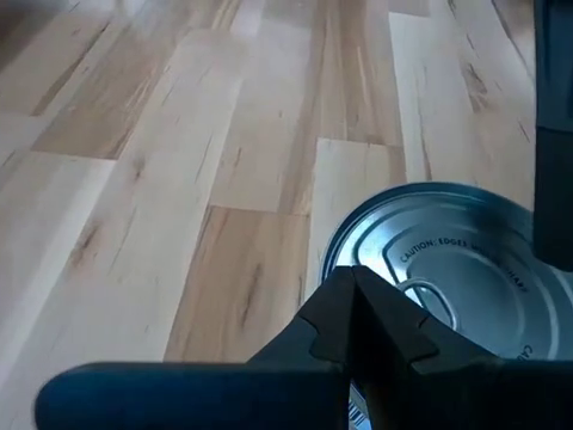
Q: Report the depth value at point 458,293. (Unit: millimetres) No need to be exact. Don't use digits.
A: one hundred seven millimetres
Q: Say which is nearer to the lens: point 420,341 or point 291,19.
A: point 420,341
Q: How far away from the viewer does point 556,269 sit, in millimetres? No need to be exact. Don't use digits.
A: one hundred eight millimetres
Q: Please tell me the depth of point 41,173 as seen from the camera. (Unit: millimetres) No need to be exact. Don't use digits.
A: one hundred twenty-five millimetres
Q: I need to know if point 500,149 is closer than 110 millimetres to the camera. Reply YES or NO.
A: NO
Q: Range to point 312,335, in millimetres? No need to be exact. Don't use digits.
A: sixty-six millimetres
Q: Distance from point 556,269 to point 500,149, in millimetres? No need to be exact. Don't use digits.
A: fifty-three millimetres
